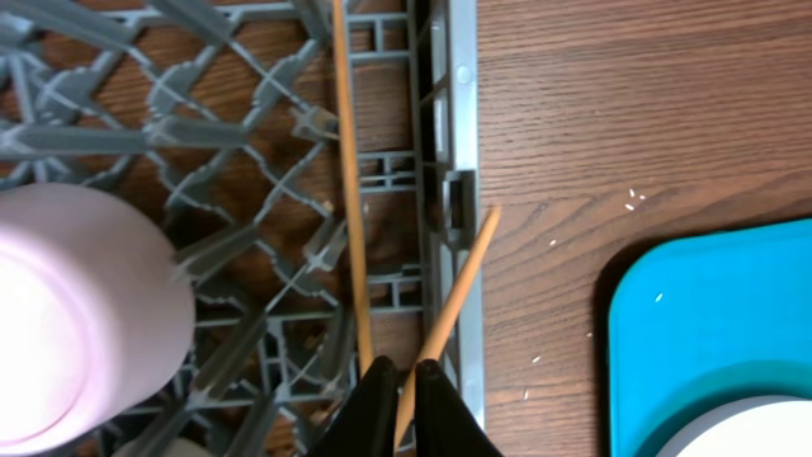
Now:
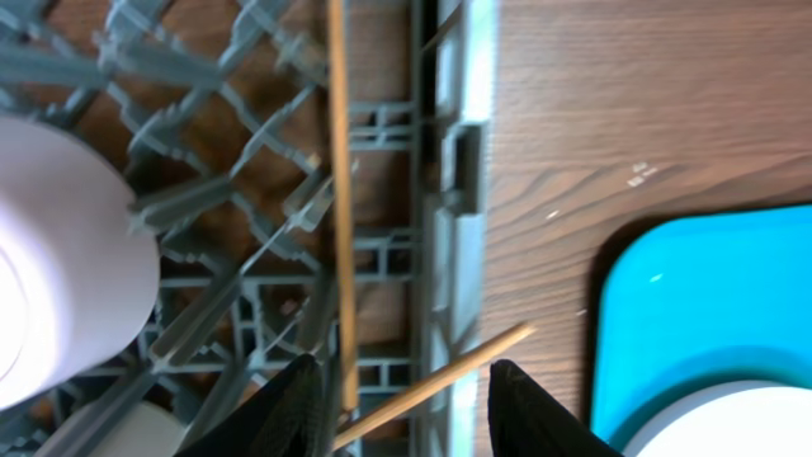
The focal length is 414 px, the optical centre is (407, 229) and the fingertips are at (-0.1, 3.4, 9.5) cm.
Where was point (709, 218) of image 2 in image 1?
[705, 238]
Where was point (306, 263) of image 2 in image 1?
[326, 299]
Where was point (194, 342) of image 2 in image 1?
[227, 377]
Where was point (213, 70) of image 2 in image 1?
[238, 132]
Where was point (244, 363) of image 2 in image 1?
[271, 397]
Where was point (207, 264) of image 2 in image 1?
[236, 305]
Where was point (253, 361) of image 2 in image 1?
[279, 394]
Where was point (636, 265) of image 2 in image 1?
[637, 287]
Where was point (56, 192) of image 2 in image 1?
[109, 248]
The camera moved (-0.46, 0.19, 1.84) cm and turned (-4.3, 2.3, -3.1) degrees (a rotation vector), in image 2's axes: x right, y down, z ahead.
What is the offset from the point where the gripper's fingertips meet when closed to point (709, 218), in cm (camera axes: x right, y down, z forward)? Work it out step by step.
Same point in image 1: (705, 238)
Lens distortion: small
With the camera's turn undone = (705, 238) rotated by (4.3, -2.3, 3.1) degrees = (680, 222)
Parallax in x = 680 - 709 = -29 px
Pixels from centre = 680 - 407 = 273 px
Depth = (focal length * move right - pixels from centre * move ahead) / parallax = (414 * (-0.46) - 273 * 1.84) / (-29) = (-190.44 - 502.32) / (-29) = -692.76 / (-29) = 23.9 cm
Right of the camera: about 17.7 cm
Down from the camera: about -0.6 cm
Offset = (right, down, depth) - fingertips = (17.7, -0.6, 23.9) - (-0.1, 3.4, 9.5) = (17.8, -4.0, 14.4) cm
Between the fingers? no
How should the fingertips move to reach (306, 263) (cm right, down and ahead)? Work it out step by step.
Same point in image 1: (326, 299)
Lens distortion: small
With the camera's turn undone = (326, 299) rotated by (4.3, -2.3, 3.1) degrees = (307, 263)
Parallax in x = 307 - 306 = 1 px, too small to triangulate
Estimated depth: about 22.9 cm
Right of the camera = (x - centre x) * depth / focal length = (306 - 407) * 22.9 / 414 = -5.6 cm
Down from the camera = (y - centre y) * depth / focal length = (263 - 229) * 22.9 / 414 = 1.9 cm
Offset = (right, down, depth) - fingertips = (-5.6, 1.9, 22.9) - (-0.1, 3.4, 9.5) = (-5.5, -1.5, 13.4) cm
Between the fingers? no
